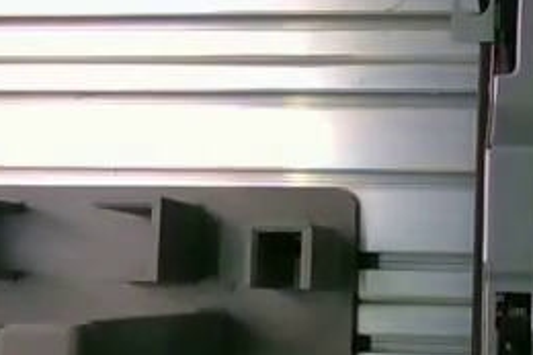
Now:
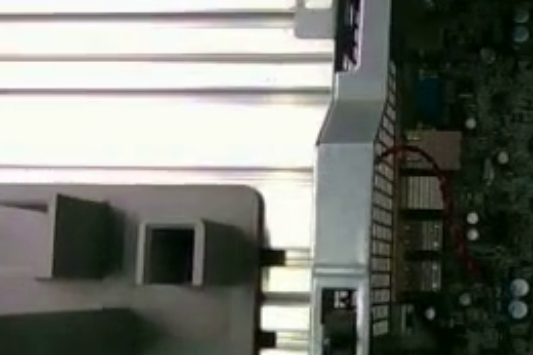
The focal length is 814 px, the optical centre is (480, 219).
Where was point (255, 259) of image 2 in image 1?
[353, 262]
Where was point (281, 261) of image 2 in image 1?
[376, 264]
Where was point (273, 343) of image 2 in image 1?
[369, 347]
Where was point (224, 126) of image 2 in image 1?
[318, 128]
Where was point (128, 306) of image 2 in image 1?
[223, 310]
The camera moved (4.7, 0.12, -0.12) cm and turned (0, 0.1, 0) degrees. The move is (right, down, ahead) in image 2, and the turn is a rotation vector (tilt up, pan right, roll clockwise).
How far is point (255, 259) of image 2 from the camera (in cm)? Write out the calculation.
Same point in image 1: (353, 262)
Lens distortion: small
Without the rotation = (353, 262) rotated by (0, -0.1, 0) degrees = (352, 262)
Shift in x = 352 - 255 = 97 px
Pixels from centre = 352 - 480 = -128 px
Depth = (focal length * move right - pixels from centre * move ahead) / shift = (814 * 4.7 - (-128) * (-0.12)) / 97 = (3825.8 - 15.36) / 97 = 3810.44 / 97 = 39.3 cm
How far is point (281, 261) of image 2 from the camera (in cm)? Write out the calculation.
Same point in image 1: (376, 264)
Lens distortion: small
Without the rotation = (376, 264) rotated by (0, -0.1, 0) degrees = (375, 264)
Shift in x = 375 - 281 = 94 px
Pixels from centre = 375 - 480 = -105 px
Depth = (focal length * move right - pixels from centre * move ahead) / shift = (814 * 4.7 - (-105) * (-0.12)) / 94 = (3825.8 - 12.6) / 94 = 3813.2 / 94 = 40.6 cm
